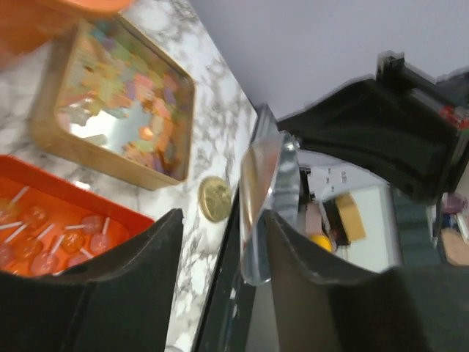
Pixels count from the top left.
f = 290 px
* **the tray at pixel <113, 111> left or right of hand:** left
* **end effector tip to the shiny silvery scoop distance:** 37mm
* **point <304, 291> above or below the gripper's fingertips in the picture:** below
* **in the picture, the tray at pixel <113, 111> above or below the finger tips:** above
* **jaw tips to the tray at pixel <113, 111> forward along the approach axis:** 220mm
